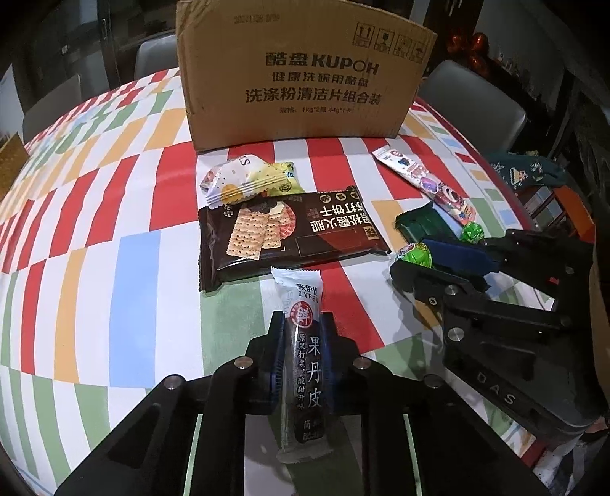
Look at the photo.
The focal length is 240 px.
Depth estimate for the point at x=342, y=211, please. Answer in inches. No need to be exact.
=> Approximately 6 inches.
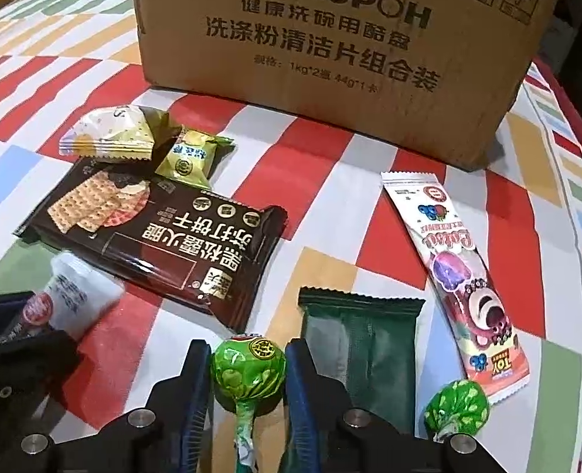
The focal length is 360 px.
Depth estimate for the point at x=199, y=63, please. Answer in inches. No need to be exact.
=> Approximately 8 inches.
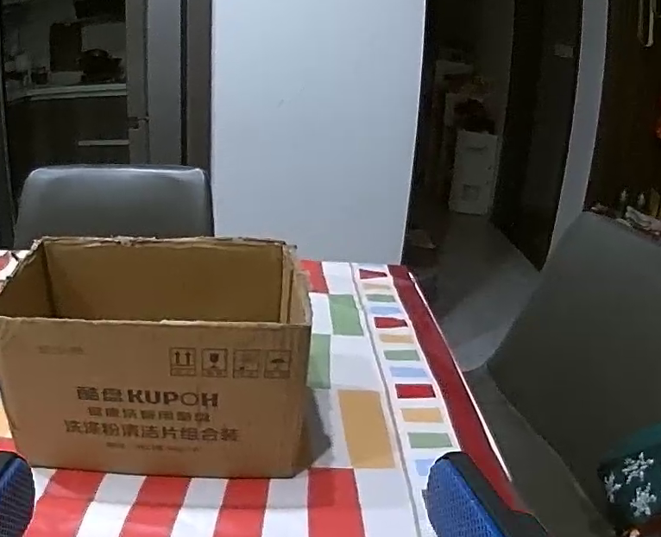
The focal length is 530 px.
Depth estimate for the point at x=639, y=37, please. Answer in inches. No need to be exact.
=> Approximately 80 inches.
